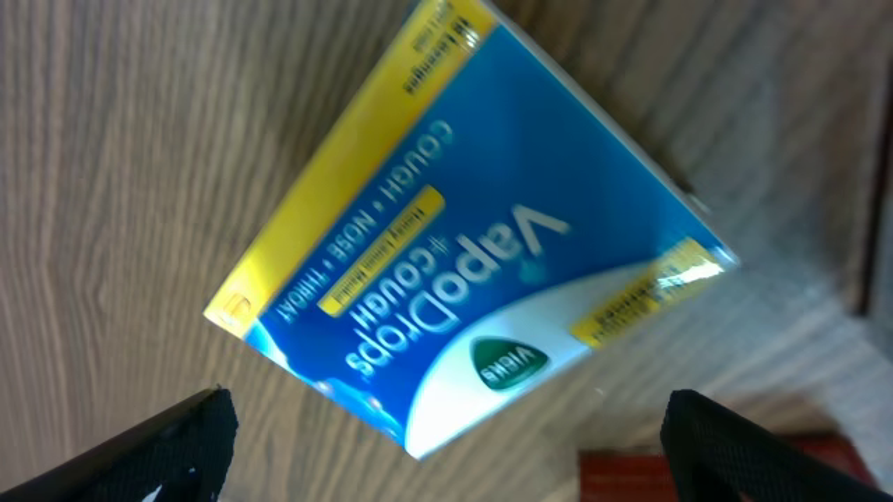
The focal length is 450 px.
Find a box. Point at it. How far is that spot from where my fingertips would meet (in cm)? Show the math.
Where the fingertips would meet: at (441, 415), depth ≈ 9.5 cm
Box: at (482, 234), depth ≈ 10.0 cm
Forward = object depth − fingertip depth = 10.0 − 9.5 = 0.5 cm
Right of the fingertips ≈ 0.9 cm
Down from the fingertips ≈ -3.8 cm
Total distance = √(forward² + right² + down²) = √(0.5² + 0.9² + (-3.8)²) = 3.9 cm
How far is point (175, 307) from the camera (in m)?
0.17
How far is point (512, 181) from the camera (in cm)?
9.3
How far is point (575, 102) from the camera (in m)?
0.09
